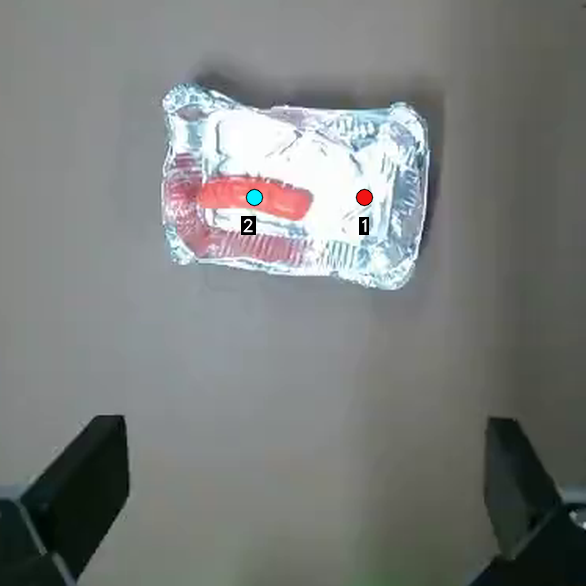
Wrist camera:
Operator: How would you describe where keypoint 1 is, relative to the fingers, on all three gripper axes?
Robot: Right by 2.1 cm / up by 3.1 cm / forward by 39.3 cm
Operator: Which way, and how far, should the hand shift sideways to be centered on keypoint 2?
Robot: Left by 7.7 cm
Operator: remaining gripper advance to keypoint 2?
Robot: 39.5 cm
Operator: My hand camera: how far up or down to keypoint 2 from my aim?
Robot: Up by 3.0 cm
